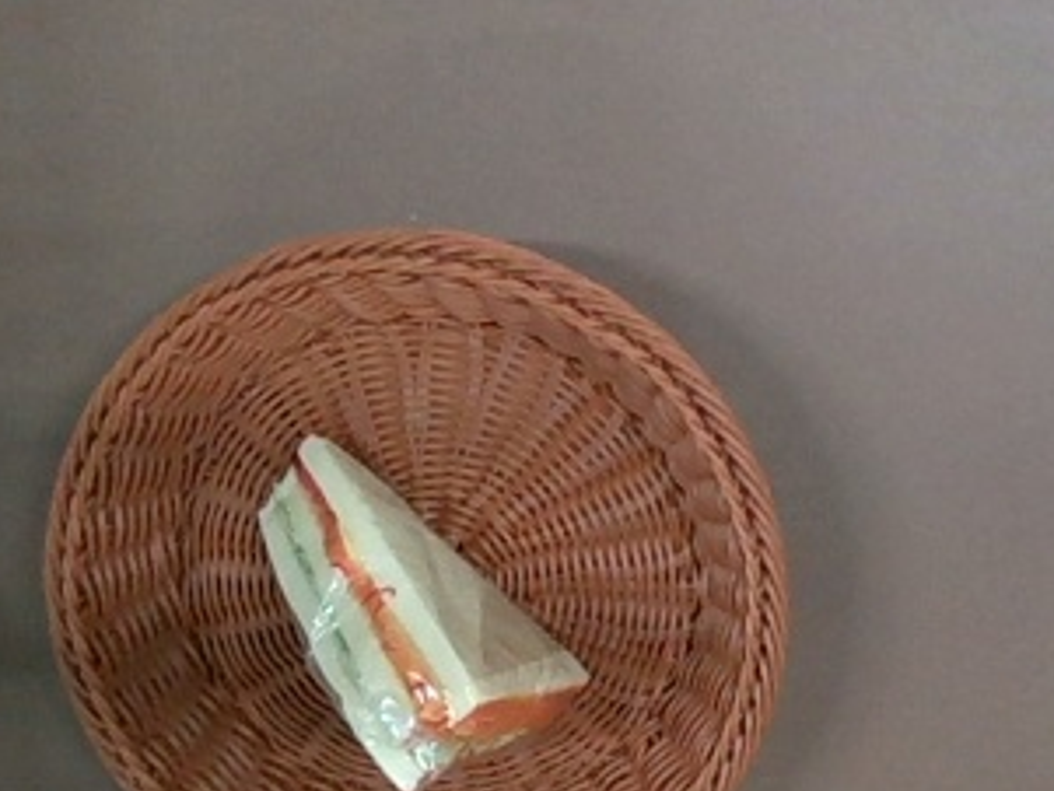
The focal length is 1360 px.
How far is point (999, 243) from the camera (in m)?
0.556
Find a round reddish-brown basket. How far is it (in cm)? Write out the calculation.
Pixel: (611, 446)
Endpoints: (47, 586), (786, 586)
Span in the image = 786 − 47 = 739 px
Physical span ≈ 29.0 cm
Distance from the camera = focal length × physical span / span in the image = 1360 × 29.0 / 739 = 53.4 cm
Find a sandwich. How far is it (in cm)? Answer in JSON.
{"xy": [411, 621], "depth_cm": 48.6}
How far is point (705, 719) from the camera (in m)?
0.560
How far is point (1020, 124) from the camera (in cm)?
54.6
